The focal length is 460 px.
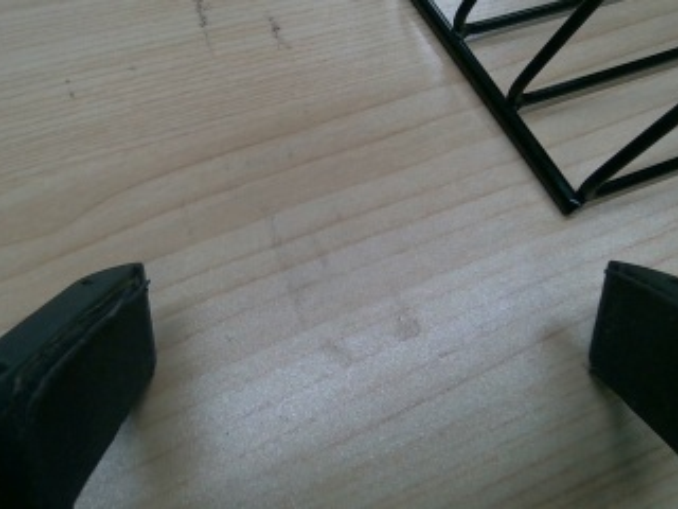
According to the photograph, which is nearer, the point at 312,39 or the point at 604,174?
the point at 604,174

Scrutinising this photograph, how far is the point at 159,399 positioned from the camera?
0.316 feet

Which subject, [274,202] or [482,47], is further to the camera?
[482,47]

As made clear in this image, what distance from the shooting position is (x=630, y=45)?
143mm

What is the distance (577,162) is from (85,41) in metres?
0.151

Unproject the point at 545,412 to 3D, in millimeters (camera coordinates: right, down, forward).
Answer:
(43, 33, 96)

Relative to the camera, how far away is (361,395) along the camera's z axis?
97 mm

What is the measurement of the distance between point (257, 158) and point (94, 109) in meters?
0.052

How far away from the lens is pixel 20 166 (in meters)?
0.121

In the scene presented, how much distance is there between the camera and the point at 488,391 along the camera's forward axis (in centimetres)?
9.8

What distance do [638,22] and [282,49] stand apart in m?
0.113

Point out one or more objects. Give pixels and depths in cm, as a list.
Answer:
- rack (573,117): 13.0 cm

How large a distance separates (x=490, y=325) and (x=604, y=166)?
45mm

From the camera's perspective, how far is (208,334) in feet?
0.336

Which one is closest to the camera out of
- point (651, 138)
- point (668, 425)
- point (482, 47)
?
point (668, 425)

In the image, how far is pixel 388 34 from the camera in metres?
0.144

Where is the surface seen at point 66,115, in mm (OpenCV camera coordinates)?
(-78, -40, 129)

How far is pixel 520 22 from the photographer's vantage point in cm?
14.6
